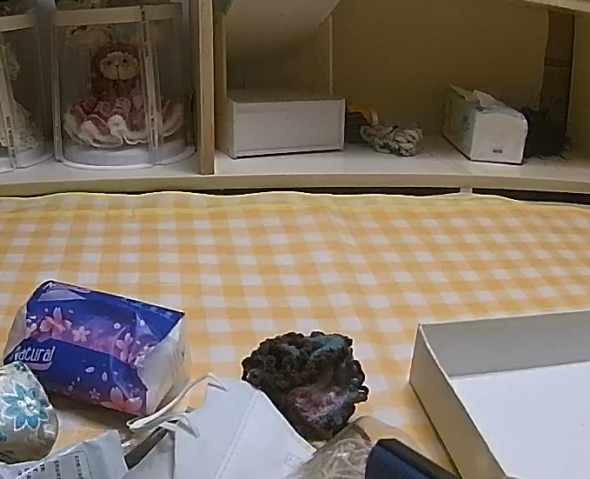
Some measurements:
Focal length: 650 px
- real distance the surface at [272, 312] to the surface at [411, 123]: 606 mm
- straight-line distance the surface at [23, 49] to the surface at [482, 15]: 740 mm
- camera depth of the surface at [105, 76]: 855 mm
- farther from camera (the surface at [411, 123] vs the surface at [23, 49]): the surface at [411, 123]
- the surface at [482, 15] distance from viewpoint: 1037 mm
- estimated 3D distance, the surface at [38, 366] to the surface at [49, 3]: 580 mm
